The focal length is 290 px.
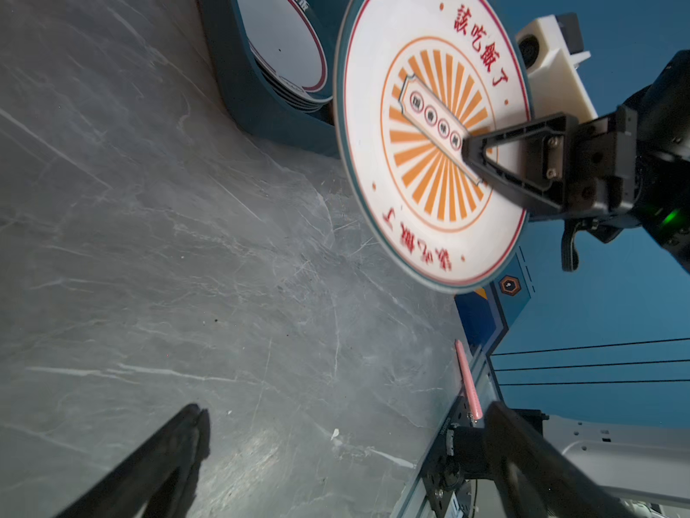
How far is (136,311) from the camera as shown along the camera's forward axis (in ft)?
0.667

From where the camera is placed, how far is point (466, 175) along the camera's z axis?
0.640ft

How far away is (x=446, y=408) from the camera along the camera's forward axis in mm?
521

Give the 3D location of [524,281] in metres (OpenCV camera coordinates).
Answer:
(0.414, 0.048, 0.669)

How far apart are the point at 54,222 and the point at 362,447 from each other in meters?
0.339

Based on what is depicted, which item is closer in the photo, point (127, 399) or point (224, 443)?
point (127, 399)

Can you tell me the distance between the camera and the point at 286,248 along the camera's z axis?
323mm

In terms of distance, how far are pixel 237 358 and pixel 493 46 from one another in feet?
0.964

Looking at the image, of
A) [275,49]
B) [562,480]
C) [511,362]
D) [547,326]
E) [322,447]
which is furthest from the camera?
[511,362]

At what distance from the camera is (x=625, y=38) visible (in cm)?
52.1

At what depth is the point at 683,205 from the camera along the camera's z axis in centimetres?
22.9

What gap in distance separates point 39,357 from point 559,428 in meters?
0.521

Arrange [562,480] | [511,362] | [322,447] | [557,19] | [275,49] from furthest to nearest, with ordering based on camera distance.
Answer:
[511,362] > [275,49] > [322,447] > [557,19] > [562,480]

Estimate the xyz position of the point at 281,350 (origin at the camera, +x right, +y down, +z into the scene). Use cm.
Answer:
(-6.2, 8.4, 28.5)

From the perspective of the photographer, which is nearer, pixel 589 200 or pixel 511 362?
pixel 589 200

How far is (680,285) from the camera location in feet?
1.731

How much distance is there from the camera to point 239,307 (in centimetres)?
26.3

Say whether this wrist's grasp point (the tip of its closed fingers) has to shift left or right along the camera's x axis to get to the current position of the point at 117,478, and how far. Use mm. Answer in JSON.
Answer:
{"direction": "left", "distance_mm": 47}

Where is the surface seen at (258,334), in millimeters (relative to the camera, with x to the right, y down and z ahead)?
(-81, 65, 271)

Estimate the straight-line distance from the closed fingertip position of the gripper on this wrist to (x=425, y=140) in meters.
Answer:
0.148

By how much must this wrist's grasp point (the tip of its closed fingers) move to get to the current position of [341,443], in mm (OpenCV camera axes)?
(-3, 135, 218)

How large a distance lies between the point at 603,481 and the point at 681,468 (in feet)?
0.231

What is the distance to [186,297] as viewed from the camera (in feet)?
0.758

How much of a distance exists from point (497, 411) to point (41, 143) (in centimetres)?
28.5

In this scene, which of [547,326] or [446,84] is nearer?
[446,84]

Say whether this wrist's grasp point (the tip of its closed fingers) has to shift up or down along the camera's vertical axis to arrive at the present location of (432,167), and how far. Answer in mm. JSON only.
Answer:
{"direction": "up", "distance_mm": 102}

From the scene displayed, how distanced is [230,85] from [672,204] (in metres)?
0.403
